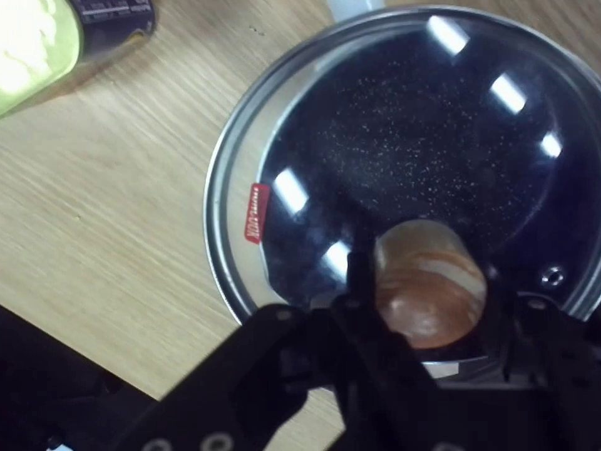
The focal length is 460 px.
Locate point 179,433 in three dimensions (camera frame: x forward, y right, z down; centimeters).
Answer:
(8.3, -2.1, 3.7)

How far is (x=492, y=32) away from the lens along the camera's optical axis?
156 millimetres

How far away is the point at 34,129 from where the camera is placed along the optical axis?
293 mm

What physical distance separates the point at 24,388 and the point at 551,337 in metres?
1.719

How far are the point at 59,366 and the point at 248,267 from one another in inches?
57.99

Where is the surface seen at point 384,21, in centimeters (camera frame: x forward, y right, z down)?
(16.0, 3.0, -7.2)

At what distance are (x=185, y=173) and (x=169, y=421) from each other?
22.5 centimetres

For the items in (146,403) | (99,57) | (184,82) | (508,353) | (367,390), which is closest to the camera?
(367,390)

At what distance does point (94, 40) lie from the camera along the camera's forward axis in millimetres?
194

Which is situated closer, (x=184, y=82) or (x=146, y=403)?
(x=184, y=82)

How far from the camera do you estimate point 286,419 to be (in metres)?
0.117

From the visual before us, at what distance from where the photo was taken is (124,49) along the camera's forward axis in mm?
235

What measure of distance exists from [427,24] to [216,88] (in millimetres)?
142

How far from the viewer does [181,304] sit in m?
0.347

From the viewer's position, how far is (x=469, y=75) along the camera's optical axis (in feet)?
0.533

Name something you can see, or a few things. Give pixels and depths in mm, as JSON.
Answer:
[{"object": "lid", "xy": [400, 137], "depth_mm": 174}]

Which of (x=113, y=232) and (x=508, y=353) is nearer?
(x=508, y=353)

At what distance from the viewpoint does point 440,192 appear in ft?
0.587
